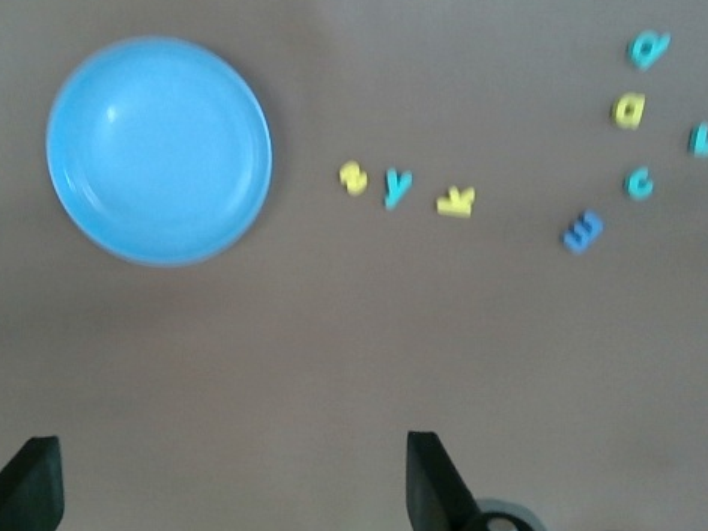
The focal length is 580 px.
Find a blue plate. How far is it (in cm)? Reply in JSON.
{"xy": [157, 142], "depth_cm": 53.4}
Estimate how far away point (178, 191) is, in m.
0.55
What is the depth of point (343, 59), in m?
0.52
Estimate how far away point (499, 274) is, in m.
0.58
